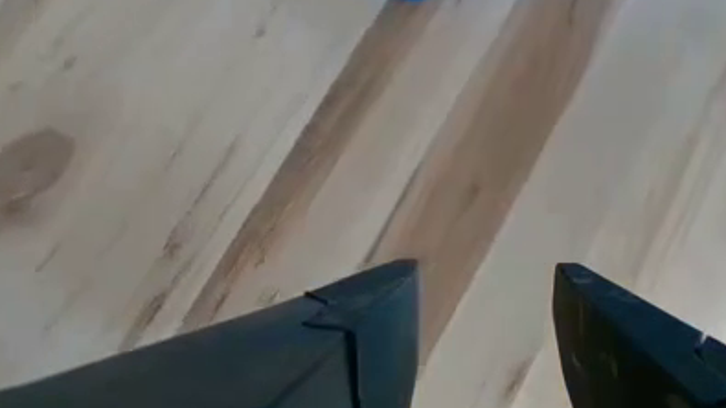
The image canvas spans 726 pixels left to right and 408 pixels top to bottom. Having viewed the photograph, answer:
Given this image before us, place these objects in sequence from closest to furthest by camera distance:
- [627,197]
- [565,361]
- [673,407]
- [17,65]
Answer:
1. [673,407]
2. [565,361]
3. [17,65]
4. [627,197]

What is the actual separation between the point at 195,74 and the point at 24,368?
0.106 meters

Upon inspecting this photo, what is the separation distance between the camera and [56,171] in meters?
0.198

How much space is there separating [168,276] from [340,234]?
2.33 inches

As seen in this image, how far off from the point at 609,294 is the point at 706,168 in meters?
0.217

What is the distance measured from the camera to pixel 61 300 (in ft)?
0.655

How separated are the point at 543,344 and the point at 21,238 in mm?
191

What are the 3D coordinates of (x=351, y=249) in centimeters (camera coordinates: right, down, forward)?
(-0.3, 1.6, 22.1)

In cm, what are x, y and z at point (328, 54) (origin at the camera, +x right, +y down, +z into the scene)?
(-1.2, -5.4, 21.6)

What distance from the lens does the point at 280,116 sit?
0.213 meters

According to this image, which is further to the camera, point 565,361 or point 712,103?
point 712,103

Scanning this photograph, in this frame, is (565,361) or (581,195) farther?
(581,195)

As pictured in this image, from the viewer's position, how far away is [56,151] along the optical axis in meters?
0.197

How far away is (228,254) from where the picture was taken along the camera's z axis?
211 millimetres

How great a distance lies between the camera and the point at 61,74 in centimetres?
19.7

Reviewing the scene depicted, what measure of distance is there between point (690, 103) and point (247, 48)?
0.196 m

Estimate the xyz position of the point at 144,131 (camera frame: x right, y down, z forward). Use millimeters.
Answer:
(-70, -24, 203)

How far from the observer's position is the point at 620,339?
0.072 metres

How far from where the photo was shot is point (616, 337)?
74 mm

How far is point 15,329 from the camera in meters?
0.197

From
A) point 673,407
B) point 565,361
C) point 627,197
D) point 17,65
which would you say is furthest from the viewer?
point 627,197

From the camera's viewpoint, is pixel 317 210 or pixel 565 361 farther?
pixel 317 210

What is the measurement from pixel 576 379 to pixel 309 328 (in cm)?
4.6
